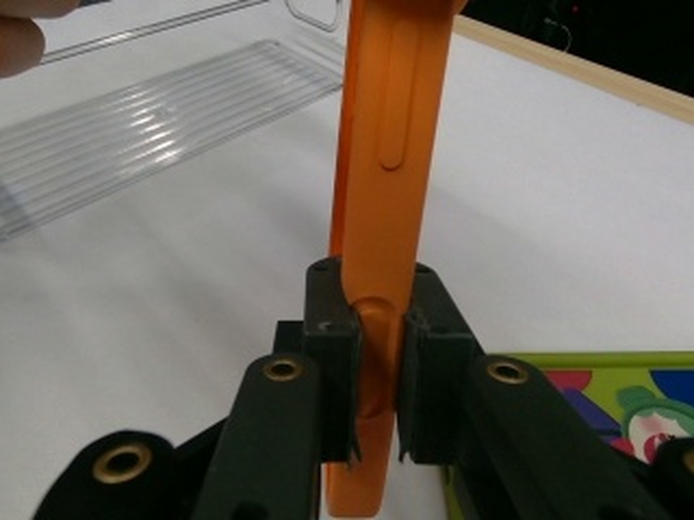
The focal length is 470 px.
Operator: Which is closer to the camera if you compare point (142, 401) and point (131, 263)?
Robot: Point (142, 401), it seems.
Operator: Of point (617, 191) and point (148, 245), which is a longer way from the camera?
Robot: My answer is point (617, 191).
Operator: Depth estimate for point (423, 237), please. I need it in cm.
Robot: The depth is 23.1 cm.
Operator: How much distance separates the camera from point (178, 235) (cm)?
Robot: That's 22.1 cm.
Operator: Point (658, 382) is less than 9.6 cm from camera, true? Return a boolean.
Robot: false
